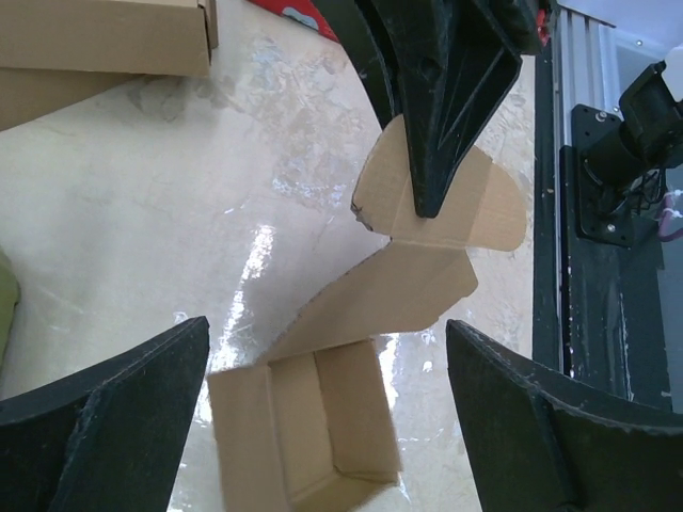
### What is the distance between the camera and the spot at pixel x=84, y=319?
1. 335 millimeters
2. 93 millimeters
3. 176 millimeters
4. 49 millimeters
1. 335 millimeters

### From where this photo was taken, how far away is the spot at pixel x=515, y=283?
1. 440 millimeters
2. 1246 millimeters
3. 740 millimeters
1. 440 millimeters

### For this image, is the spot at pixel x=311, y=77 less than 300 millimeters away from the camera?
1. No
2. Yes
1. No

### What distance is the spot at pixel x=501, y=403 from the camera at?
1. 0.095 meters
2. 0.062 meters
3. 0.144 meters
1. 0.095 meters

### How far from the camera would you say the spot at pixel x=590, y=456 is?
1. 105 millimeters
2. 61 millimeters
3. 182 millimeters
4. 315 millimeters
2. 61 millimeters

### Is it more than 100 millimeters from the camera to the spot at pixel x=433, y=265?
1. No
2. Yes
2. Yes

